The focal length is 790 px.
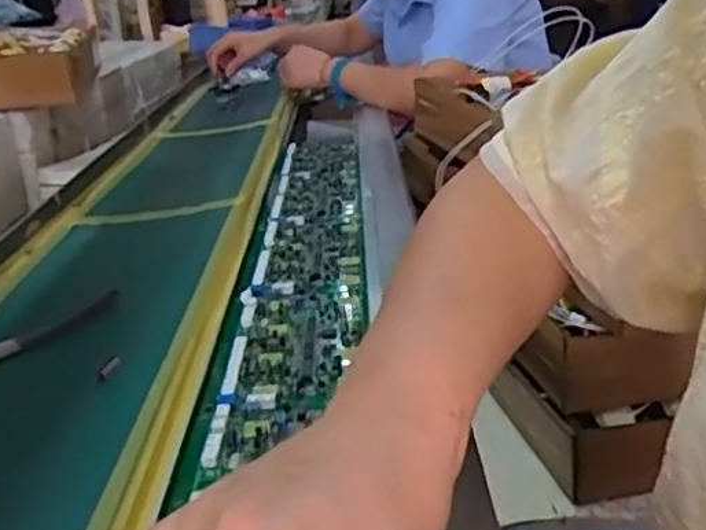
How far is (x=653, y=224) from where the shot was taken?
1.059 feet

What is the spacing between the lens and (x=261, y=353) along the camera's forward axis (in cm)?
49.3

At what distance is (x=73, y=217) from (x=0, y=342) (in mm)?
278

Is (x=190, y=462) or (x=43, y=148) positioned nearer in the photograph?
(x=190, y=462)

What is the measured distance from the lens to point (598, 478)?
25.50 inches

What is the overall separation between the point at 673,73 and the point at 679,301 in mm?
115

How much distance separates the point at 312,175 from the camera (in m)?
0.871

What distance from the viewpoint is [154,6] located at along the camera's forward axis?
1785mm

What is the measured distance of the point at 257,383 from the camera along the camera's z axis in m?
0.462

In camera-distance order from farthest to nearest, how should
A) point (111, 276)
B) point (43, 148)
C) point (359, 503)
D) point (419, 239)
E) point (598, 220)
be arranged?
point (43, 148), point (111, 276), point (419, 239), point (598, 220), point (359, 503)

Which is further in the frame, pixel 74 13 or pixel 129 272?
pixel 74 13

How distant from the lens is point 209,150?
1.038 m

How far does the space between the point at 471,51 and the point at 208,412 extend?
32.72 inches

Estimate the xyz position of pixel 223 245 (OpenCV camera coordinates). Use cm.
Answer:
(-10.7, -1.7, 65.3)

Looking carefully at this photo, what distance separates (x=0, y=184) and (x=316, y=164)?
15.32 inches

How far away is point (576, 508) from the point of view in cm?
66.0

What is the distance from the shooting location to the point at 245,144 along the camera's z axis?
3.447ft

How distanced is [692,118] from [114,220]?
586 millimetres

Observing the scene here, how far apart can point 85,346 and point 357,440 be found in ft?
1.027

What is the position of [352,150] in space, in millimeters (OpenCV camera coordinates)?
(-1, -142, 972)

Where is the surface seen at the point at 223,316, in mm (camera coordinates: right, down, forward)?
(-89, 35, 542)

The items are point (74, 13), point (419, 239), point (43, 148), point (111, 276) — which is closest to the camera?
point (419, 239)

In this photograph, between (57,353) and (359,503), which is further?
(57,353)
